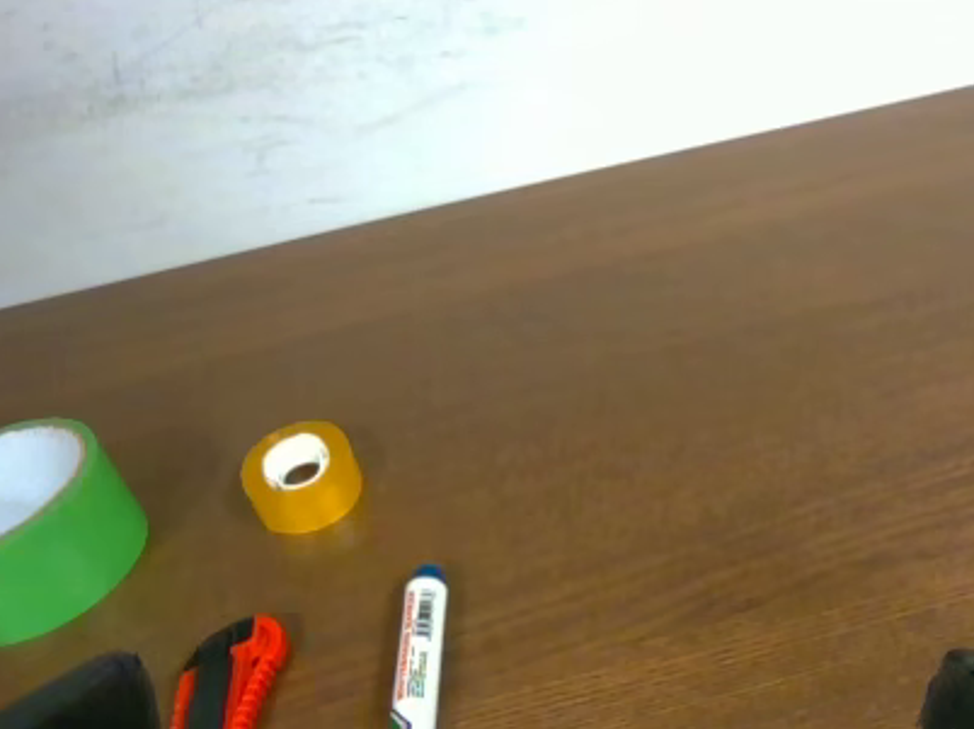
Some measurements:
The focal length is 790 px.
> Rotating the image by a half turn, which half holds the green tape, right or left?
Right
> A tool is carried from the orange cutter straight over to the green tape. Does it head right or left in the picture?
Left
